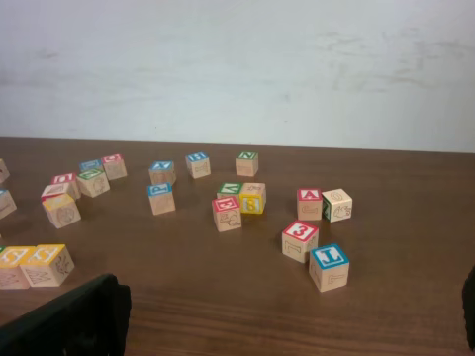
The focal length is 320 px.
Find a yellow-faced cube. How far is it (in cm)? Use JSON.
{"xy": [48, 266], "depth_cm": 31.4}
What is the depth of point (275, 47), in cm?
55.3
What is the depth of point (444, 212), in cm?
43.6
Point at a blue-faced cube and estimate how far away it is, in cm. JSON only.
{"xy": [328, 258], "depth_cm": 31.5}
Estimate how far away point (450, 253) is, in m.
0.364
